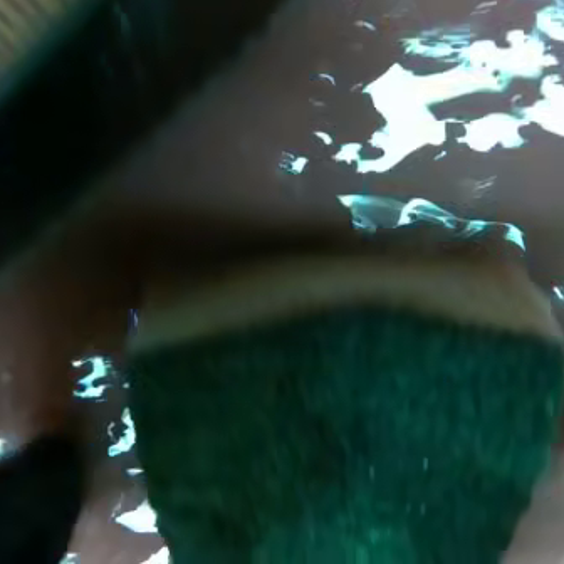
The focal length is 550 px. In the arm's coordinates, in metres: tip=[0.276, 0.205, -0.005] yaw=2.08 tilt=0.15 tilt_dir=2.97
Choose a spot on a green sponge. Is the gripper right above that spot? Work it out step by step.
Green sponge: pixel (348, 427)
Spot straight below the gripper: (332, 456)
Gap right in the image ≈ 0.001 m
Gap up in the image ≈ 0.017 m
Image right, in the arm's axes = (cos(yaw), sin(yaw)) = (cos(2.08), sin(2.08)) = (-0.487, 0.873)
Image up, in the arm's axes = (-sin(yaw), cos(yaw)) = (-0.873, -0.487)
Move = gap right × image right + gap up × image up = 0.001 × (-0.487, 0.873) + 0.017 × (-0.873, -0.487) = (-0.015, -0.007) m
Target = tip + move = (0.276, 0.205) + (-0.015, -0.007) = (0.261, 0.198) m
Length of the move = √((-0.015)² + (-0.007)²) = 0.017 m
Lined up (within 0.02 m)? 0.017 < 0.02, so yes
